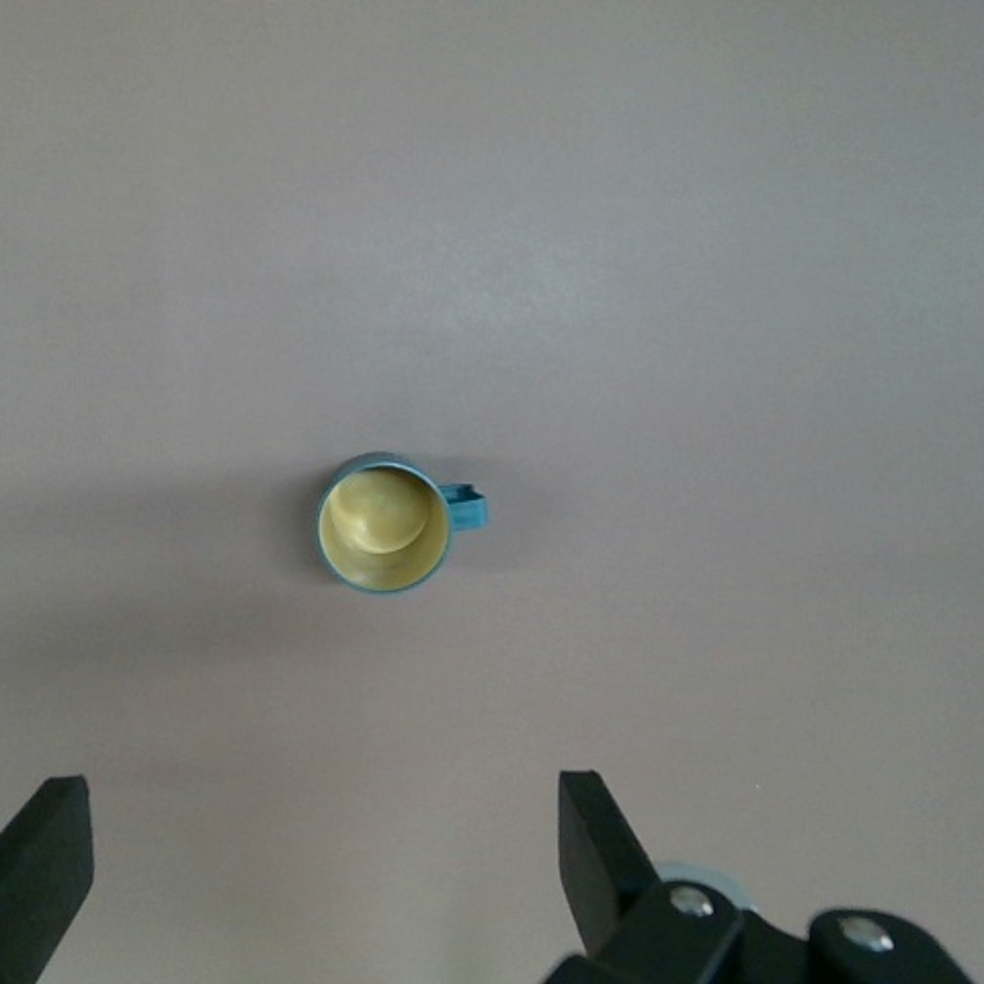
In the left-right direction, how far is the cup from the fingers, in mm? right: 22
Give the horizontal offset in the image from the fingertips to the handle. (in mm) right: 69
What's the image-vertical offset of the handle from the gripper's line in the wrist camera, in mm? up: 16
